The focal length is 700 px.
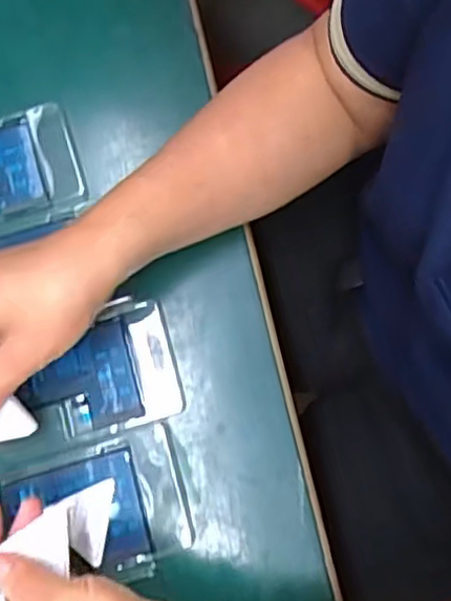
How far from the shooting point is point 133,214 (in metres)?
0.38

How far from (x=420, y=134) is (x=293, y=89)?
0.436ft

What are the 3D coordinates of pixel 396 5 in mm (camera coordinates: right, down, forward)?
(88, -151, 338)

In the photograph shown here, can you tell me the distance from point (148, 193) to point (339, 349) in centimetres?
29.7

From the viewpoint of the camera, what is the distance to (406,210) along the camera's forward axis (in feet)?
1.10

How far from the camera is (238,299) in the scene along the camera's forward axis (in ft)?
1.52

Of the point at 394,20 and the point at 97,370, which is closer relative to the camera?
the point at 394,20

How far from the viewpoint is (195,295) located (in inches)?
18.24

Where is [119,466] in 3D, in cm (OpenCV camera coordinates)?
(-6.3, 9.7, 44.5)

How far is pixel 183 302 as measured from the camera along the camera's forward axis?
46.3 centimetres

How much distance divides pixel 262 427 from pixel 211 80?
242mm

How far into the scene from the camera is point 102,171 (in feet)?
1.56

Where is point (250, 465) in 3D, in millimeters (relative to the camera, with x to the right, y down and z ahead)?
(16, 99, 447)

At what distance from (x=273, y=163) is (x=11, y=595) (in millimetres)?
267

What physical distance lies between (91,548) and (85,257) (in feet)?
0.59

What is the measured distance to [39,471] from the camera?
17.51 inches

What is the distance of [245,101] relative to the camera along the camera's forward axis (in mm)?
425

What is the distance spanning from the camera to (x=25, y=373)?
38.0cm

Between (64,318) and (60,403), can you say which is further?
(60,403)

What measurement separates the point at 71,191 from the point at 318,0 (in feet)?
2.01

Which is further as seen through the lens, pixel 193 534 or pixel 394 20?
pixel 193 534
